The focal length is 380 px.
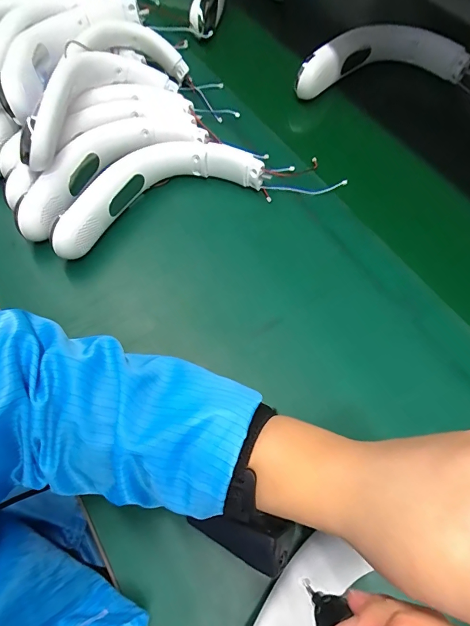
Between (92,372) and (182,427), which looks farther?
(92,372)

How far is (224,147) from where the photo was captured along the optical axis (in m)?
0.447

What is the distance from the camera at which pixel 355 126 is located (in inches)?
26.22

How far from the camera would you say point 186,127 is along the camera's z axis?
0.463 meters

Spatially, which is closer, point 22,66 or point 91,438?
point 91,438

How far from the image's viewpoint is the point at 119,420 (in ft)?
0.723

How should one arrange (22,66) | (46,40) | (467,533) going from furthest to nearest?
(46,40)
(22,66)
(467,533)

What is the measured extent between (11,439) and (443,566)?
0.240 m

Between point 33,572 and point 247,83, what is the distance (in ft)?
2.194

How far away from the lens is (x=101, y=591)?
0.255 meters

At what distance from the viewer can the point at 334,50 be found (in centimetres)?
53.5

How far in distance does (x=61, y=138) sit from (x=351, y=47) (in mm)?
406

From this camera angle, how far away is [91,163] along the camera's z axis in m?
0.453

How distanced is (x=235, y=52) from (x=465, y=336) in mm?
554

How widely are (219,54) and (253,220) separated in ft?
1.151

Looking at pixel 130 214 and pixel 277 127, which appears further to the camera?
pixel 277 127

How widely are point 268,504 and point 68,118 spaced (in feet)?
1.489

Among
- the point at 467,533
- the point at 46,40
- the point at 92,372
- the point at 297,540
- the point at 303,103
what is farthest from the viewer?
the point at 303,103

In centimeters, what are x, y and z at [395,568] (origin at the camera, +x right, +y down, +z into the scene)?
(6.8, 10.8, 15.9)

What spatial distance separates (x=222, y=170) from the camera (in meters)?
0.460

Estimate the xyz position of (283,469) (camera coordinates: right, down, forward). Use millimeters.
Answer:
(26, 84, 202)

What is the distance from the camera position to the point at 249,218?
44.8 centimetres

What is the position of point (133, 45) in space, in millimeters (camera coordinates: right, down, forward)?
(-137, -356, 528)
